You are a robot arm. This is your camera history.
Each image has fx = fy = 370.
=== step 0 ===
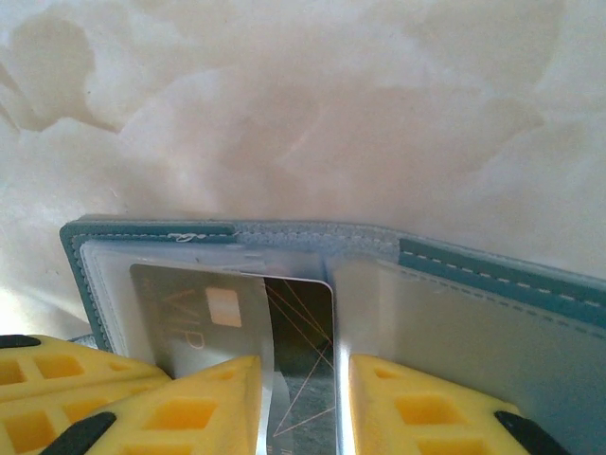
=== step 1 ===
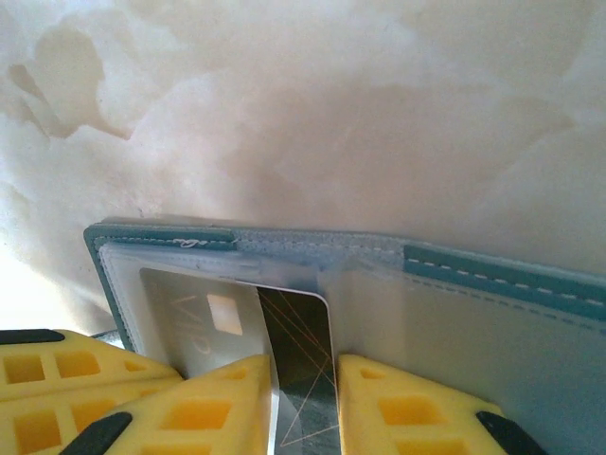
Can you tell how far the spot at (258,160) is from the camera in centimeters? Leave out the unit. 8.1
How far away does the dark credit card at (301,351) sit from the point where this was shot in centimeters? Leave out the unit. 8.8
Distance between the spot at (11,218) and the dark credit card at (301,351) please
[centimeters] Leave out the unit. 12.8
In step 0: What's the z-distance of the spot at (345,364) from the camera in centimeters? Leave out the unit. 9.1
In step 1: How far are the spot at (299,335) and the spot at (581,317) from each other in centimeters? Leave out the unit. 5.5
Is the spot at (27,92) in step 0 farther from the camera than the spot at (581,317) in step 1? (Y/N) Y
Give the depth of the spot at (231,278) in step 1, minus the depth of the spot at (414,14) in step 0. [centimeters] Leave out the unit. 2.3
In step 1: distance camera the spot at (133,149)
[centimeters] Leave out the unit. 9.7
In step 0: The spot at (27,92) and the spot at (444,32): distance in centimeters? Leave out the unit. 10.4
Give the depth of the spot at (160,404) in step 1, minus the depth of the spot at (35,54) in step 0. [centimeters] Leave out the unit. -2.6
